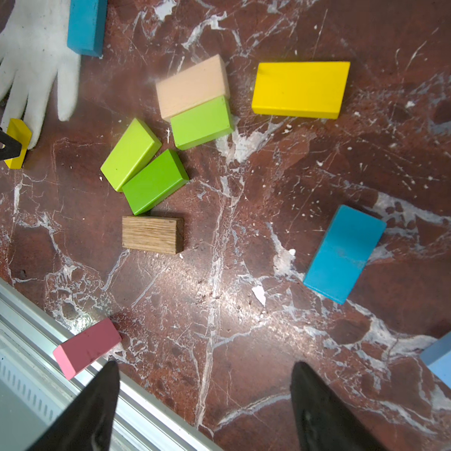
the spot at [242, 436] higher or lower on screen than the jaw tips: lower
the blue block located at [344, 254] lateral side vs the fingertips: right
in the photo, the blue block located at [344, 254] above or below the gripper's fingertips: above
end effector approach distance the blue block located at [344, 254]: 0.086 metres
